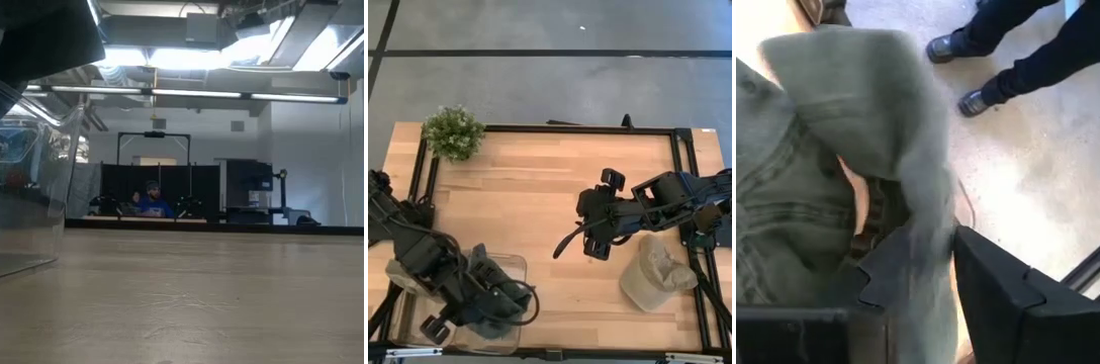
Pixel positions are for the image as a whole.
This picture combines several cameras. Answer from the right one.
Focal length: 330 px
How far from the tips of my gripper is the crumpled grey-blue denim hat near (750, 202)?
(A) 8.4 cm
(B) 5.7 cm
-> (A)
